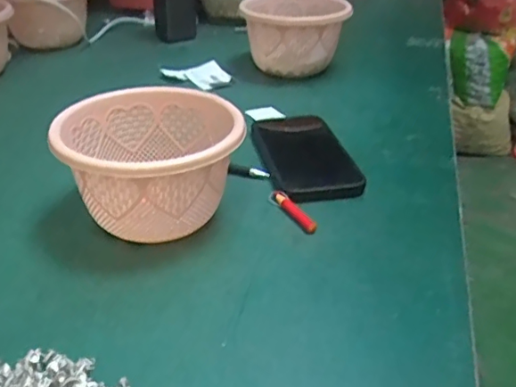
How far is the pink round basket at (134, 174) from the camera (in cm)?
45.4
